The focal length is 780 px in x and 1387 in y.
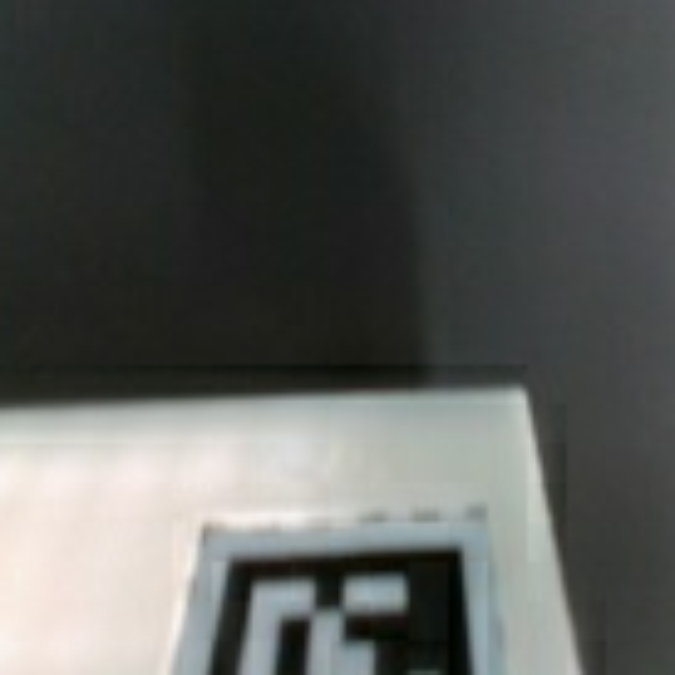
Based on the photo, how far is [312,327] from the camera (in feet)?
0.32

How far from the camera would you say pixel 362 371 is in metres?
0.10

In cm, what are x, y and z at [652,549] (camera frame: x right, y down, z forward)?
(4.2, 1.6, 10.1)

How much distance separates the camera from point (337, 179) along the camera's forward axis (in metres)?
0.09

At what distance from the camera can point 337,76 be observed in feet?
0.29

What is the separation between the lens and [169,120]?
90 millimetres

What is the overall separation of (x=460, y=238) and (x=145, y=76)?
37mm

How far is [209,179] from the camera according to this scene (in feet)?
0.30

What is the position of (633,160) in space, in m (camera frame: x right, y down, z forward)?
(0.035, -0.012, 0.090)

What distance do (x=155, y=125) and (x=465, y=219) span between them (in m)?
0.04

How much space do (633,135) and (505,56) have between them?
0.056 feet

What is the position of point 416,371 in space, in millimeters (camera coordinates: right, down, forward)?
(10, 2, 97)

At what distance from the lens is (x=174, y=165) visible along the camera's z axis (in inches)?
3.61

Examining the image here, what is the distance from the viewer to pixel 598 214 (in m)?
0.09

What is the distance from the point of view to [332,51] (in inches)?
3.41

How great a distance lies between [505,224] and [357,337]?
0.02 meters

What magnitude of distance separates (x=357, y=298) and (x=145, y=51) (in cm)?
2.8
